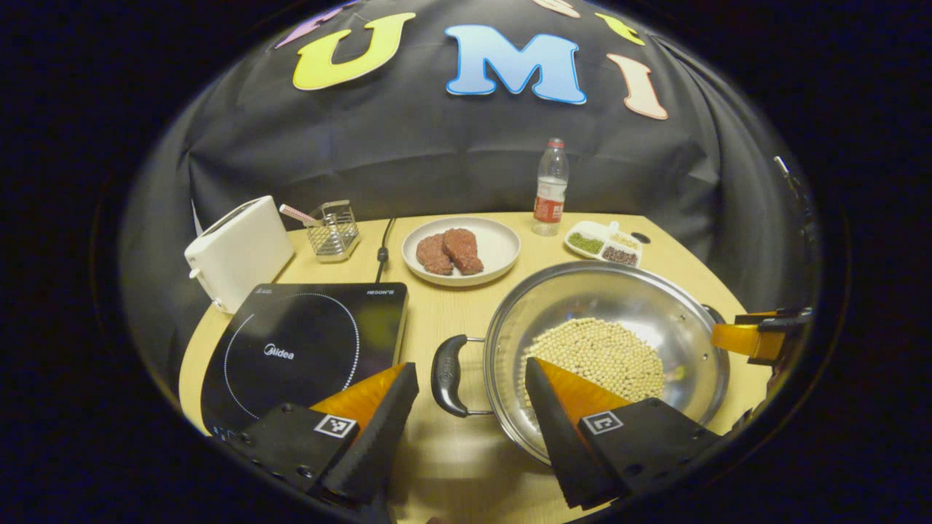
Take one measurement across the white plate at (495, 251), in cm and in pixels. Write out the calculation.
Actual size ≈ 20.1 cm
Edge pixels: (402, 251), (520, 251)
Size in the image = 520 − 402 = 118 px
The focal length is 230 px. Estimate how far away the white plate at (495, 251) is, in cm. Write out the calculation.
Distance from the camera = focal length × actual size ÷ size in the image = 230 × 20.1 ÷ 118 = 39.2 cm
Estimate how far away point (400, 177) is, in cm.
50.6
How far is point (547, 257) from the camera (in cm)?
39.1
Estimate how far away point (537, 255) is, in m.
0.399
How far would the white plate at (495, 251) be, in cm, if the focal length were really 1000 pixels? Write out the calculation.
Distance from the camera = focal length × actual size ÷ size in the image = 1000 × 20.1 ÷ 118 = 170.3 cm
